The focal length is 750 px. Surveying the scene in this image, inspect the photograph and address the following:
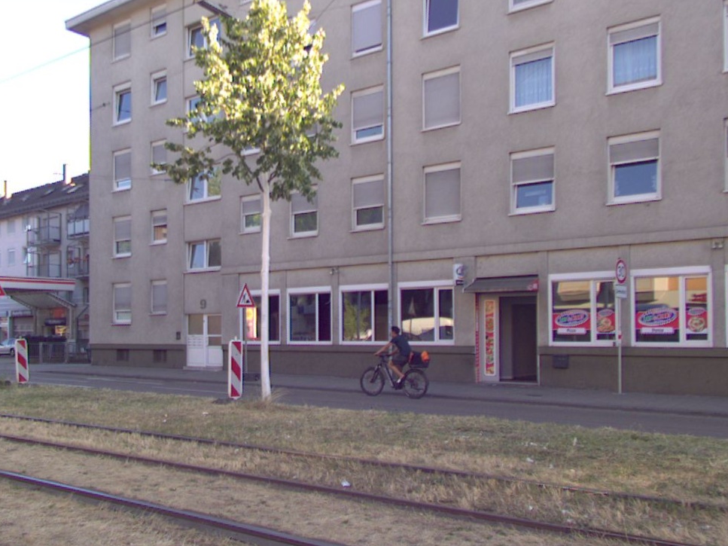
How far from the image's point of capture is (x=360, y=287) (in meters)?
23.8

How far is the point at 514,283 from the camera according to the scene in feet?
68.8

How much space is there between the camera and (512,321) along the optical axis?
76.2ft

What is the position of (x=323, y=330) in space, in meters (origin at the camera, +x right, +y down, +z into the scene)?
(-1.63, 2.25, 29.86)

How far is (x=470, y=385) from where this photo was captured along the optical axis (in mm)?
21660

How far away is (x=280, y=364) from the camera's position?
2538 cm

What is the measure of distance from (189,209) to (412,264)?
32.0 ft

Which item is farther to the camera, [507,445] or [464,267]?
[464,267]

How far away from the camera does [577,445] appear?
8946mm

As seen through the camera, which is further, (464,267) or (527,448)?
(464,267)

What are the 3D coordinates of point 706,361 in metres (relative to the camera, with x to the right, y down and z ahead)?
(7.83, 2.04, 18.78)

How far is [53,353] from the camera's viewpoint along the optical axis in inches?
1402

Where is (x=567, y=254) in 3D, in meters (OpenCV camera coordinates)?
(5.18, -0.43, 20.57)

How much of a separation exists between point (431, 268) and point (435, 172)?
2737mm

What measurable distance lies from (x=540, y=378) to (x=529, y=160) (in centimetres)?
707

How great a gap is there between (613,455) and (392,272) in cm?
1497

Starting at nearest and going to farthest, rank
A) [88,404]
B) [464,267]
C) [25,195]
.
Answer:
[88,404], [464,267], [25,195]

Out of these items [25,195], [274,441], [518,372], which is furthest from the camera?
[25,195]

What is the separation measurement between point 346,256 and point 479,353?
5181mm

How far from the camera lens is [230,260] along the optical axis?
2662 centimetres

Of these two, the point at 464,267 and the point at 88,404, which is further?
the point at 464,267

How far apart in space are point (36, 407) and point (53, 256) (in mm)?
48209

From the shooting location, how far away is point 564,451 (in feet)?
28.6
